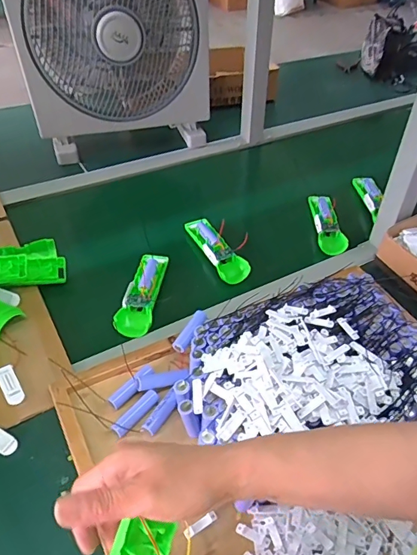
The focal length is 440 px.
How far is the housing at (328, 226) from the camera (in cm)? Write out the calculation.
Edges: (313, 195), (338, 255)
True size ≈ 12.1 cm
Size in pixels = sqrt((338 - 313)^2 + (255 - 195)^2) = 65 px
Depth = focal length * true size / size in pixels = 440 * 12.1 / 65 = 81.9 cm
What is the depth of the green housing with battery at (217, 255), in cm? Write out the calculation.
Edges: (197, 219), (243, 282)
True size ≈ 13.1 cm
Size in pixels = sqrt((243 - 197)^2 + (282 - 219)^2) = 78 px
Depth = focal length * true size / size in pixels = 440 * 13.1 / 78 = 73.9 cm
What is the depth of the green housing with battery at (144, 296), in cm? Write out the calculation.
Edges: (164, 256), (125, 338)
True size ≈ 13.9 cm
Size in pixels = sqrt((164 - 125)^2 + (338 - 256)^2) = 91 px
Depth = focal length * true size / size in pixels = 440 * 13.9 / 91 = 67.2 cm
